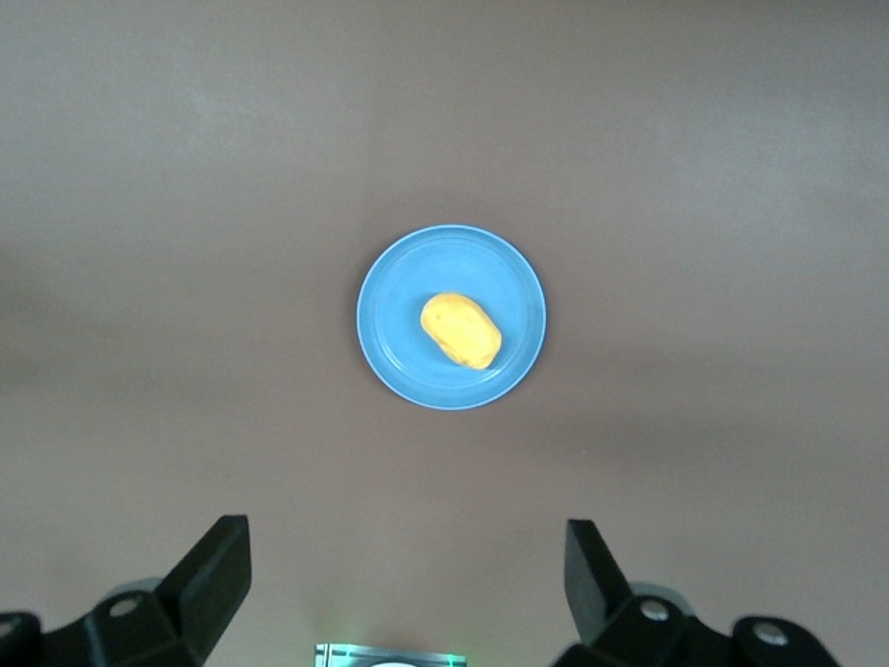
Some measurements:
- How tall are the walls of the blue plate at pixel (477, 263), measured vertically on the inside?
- 15 millimetres.
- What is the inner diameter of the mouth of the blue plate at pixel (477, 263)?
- 184 millimetres.
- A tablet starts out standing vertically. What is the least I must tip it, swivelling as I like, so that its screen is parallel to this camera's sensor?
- 77°.
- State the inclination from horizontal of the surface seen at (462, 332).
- 6°.
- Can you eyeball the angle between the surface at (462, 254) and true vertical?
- 83°.
